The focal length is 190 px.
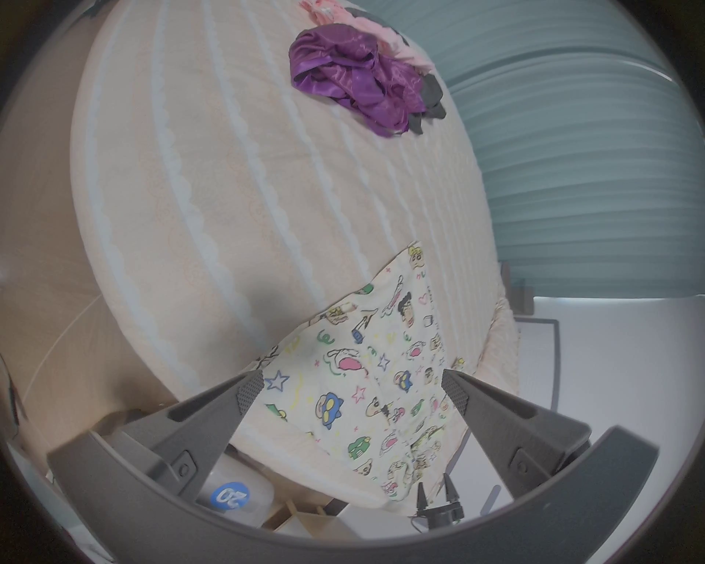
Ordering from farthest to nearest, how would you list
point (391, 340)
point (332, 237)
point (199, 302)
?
point (391, 340) > point (332, 237) > point (199, 302)

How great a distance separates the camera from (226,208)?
0.482 ft

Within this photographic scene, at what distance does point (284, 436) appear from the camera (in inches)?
6.86

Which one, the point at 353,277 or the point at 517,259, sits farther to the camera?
the point at 517,259

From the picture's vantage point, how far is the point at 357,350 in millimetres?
230

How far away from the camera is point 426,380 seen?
14.84 inches

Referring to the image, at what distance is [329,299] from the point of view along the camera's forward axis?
22.2 cm

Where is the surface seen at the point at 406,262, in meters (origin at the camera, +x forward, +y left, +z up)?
(0.301, -0.089, 0.032)

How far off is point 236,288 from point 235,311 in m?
0.021

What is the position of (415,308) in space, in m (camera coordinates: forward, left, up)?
(0.339, -0.117, -0.049)

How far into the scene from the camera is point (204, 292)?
5.38 inches

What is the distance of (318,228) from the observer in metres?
0.213

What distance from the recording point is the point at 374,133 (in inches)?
11.11

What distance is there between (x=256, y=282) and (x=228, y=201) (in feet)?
0.265

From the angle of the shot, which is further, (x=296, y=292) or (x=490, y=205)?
(x=490, y=205)

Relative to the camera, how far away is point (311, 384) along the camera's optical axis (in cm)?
18.5

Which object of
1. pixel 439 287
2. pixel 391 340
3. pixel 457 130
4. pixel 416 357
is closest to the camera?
pixel 391 340

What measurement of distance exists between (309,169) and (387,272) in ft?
0.563

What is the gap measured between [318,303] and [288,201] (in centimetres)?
11.7

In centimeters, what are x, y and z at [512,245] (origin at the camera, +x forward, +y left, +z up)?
(123.8, -130.7, 29.8)

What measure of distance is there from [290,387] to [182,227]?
17.7 cm

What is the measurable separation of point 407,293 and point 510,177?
1406mm

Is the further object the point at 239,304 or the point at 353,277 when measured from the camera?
the point at 353,277
